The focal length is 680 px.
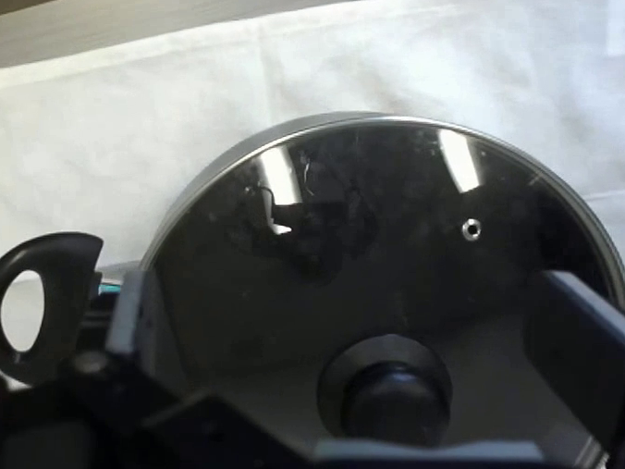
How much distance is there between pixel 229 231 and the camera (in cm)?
32.7

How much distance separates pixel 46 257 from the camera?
0.326 m

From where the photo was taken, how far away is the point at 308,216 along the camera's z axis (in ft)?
1.082

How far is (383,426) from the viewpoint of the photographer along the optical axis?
30.8 cm

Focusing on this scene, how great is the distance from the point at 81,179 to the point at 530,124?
0.289 meters

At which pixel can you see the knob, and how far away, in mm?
(394, 398), 305 mm

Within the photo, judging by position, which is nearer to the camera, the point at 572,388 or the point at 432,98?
the point at 572,388

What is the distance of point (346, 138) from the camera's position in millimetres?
326

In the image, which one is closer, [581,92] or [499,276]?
[499,276]

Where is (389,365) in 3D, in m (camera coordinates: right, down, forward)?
(0.033, 0.059, 0.314)

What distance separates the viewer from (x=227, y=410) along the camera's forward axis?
0.096 meters

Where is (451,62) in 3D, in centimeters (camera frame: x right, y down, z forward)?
(8.5, -10.7, 43.7)

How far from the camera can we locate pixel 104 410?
0.101 metres

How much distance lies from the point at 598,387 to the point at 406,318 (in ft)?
0.649

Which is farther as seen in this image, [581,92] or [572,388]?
[581,92]

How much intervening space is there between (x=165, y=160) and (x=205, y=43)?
0.079 meters

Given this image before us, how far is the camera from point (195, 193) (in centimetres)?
32.3

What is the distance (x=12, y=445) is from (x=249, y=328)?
0.243 meters
